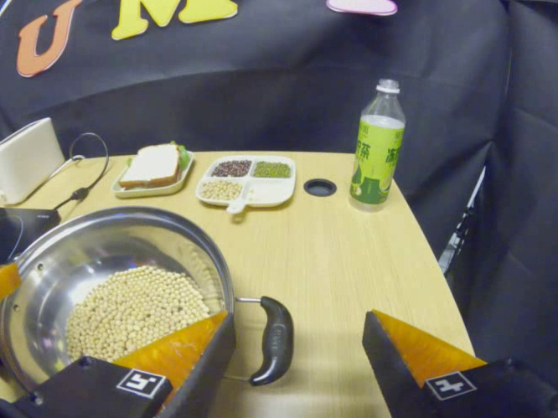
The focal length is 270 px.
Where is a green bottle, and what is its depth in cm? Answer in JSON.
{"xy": [380, 135], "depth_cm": 31.8}
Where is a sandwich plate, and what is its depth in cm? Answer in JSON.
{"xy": [142, 192], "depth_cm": 40.8}
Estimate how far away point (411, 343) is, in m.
0.102
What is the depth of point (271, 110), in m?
0.617
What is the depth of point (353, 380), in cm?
19.3
